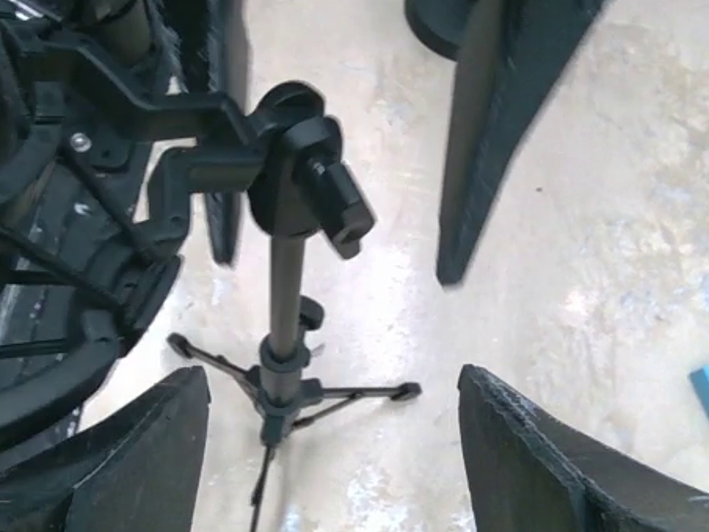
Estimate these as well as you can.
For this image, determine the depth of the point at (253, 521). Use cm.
40.1 centimetres

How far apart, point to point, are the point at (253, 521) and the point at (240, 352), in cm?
10.8 centimetres

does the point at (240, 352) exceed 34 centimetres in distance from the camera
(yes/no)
Yes

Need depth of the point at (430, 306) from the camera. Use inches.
18.7 inches

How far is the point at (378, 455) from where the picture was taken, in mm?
428 millimetres

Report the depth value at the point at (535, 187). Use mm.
522 millimetres

